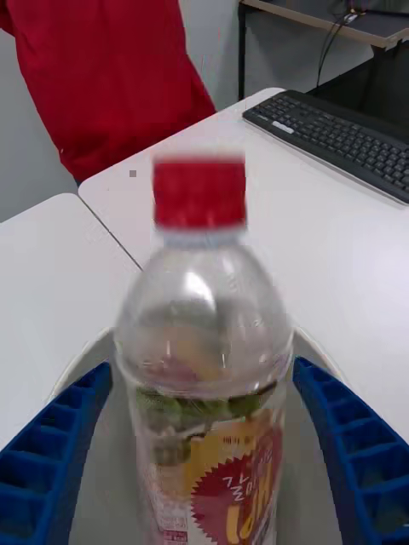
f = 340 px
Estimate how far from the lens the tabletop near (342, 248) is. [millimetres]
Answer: Roughly 556 mm from the viewpoint.
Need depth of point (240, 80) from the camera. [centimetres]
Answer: Around 188.8 cm.
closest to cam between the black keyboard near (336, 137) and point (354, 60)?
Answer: The black keyboard near (336, 137) is closer.
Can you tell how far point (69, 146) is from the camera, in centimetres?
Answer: 78.2 cm from the camera.
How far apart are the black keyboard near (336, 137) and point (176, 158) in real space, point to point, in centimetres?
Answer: The distance is about 34.1 cm.
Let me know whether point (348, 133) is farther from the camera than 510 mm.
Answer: yep
